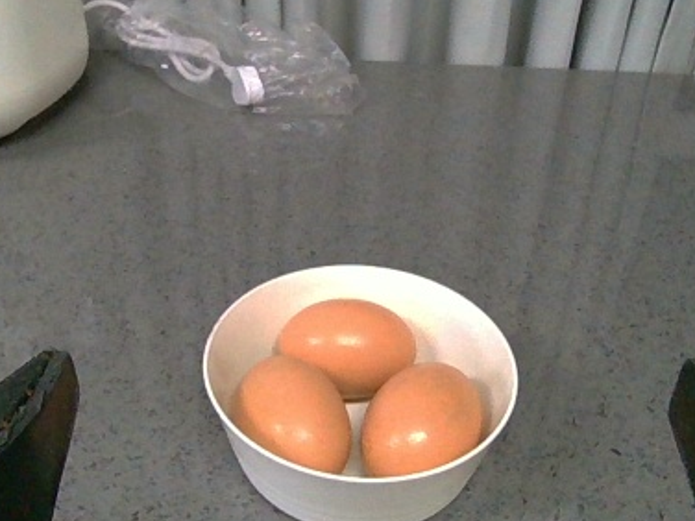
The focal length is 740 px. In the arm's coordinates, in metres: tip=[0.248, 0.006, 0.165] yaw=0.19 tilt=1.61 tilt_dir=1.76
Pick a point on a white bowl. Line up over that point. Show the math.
White bowl: pixel (348, 501)
Spot straight below the gripper: below the picture
Error right in the picture ≈ 0.005 m
Error up in the picture ≈ 0.098 m
Picture right, in the arm's axes = (cos(yaw), sin(yaw)) = (cos(0.19), sin(0.19)) = (0.982, 0.189)
Picture up, in the arm's axes = (-sin(yaw), cos(yaw)) = (-0.189, 0.982)
Move = error right × picture right + error up × picture up = 0.005 × (0.982, 0.189) + 0.098 × (-0.189, 0.982) = (-0.014, 0.097) m
Goal = tip + move = (0.248, 0.006) + (-0.014, 0.097) = (0.234, 0.103) m
Distance to move = √((-0.014)² + 0.097²) = 0.098 m
Already lined up (within 0.02 m)? 0.098 ≥ 0.02, so no
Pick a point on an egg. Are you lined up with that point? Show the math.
Egg: pixel (422, 422)
Spot straight below the gripper: below the picture
Error right in the picture ≈ 0.031 m
Error up in the picture ≈ 0.113 m
Picture right, in the arm's axes = (cos(yaw), sin(yaw)) = (cos(0.19), sin(0.19)) = (0.982, 0.189)
Picture up, in the arm's axes = (-sin(yaw), cos(yaw)) = (-0.189, 0.982)
Move = error right × picture right + error up × picture up = 0.031 × (0.982, 0.189) + 0.113 × (-0.189, 0.982) = (0.009, 0.117) m
Goal = tip + move = (0.248, 0.006) + (0.009, 0.117) = (0.257, 0.123) m
Distance to move = √(0.009² + 0.117²) = 0.117 m
Lined up (within 0.02 m)? 0.117 ≥ 0.02, so no
